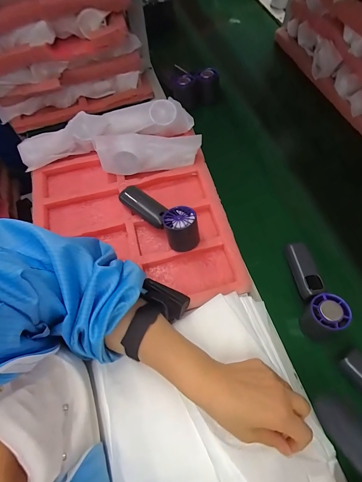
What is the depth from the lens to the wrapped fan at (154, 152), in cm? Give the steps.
Edges: (95, 148), (199, 148)
Real size across the view ≈ 20.1 cm
Size in the image = 199 - 95 = 104 px
Focal length ≈ 270 px
Depth = focal length · real size / size in the image = 270 · 20.1 / 104 = 52.2 cm
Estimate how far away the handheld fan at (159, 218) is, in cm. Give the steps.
Edges: (128, 186), (196, 247)
Real size across the view ≈ 15.6 cm
Size in the image = √((196 - 128)² + (247 - 186)²) = 91 px
Depth = focal length · real size / size in the image = 270 · 15.6 / 91 = 46.3 cm
